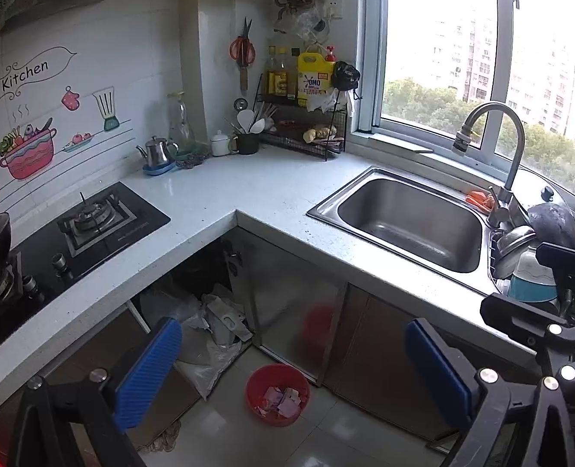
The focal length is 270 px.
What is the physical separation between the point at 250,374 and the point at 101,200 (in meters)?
0.916

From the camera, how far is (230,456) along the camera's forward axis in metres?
0.734

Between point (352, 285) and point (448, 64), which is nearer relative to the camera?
point (352, 285)

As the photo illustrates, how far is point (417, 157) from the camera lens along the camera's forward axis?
32.10 inches

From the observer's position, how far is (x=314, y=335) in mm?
753

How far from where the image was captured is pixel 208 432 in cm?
81.0

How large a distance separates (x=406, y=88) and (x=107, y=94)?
1089mm

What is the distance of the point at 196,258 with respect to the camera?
2.878 ft

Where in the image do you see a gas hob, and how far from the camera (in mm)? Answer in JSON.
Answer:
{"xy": [89, 228], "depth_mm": 558}

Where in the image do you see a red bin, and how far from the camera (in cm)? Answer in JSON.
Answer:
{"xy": [277, 394], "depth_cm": 90.4}

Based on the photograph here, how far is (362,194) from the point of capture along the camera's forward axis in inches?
31.08

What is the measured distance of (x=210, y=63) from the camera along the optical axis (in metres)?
0.800

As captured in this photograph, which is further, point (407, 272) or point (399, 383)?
point (399, 383)

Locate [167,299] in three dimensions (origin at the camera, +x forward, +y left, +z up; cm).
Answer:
(74.9, 37.7, -20.3)

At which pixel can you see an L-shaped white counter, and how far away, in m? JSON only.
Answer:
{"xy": [270, 185], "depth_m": 0.748}

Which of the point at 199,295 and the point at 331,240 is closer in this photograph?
the point at 331,240

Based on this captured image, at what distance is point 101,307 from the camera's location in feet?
1.361

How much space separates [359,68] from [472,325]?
2.891 ft

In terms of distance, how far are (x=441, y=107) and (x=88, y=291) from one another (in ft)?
3.906

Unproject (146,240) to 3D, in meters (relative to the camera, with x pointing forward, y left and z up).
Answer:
(0.552, 0.326, -0.014)
